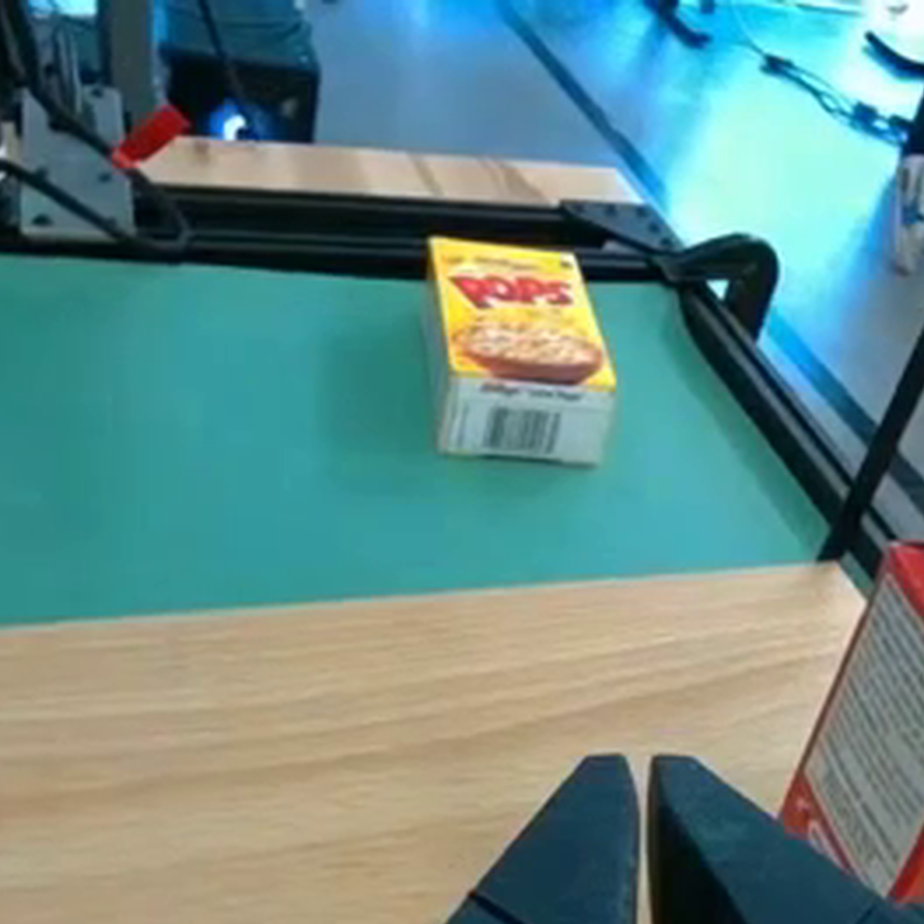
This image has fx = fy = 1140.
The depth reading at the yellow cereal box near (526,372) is 47 centimeters.
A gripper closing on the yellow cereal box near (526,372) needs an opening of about 7 centimeters.
